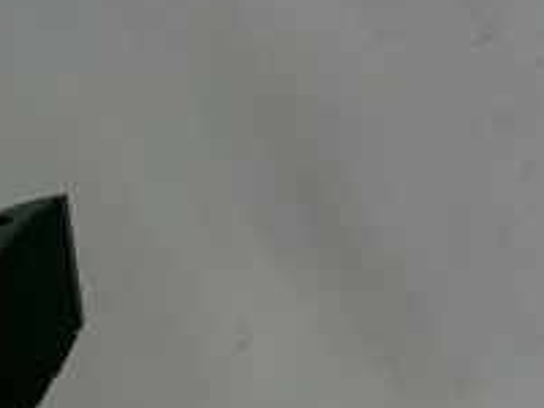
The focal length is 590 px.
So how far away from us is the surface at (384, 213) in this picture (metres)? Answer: 0.198
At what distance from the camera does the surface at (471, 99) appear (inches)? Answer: 7.5
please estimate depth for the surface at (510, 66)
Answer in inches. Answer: 7.4
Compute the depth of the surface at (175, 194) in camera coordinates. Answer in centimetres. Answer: 19.5
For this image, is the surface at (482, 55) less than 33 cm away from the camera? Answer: yes
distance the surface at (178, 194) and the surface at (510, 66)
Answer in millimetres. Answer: 115
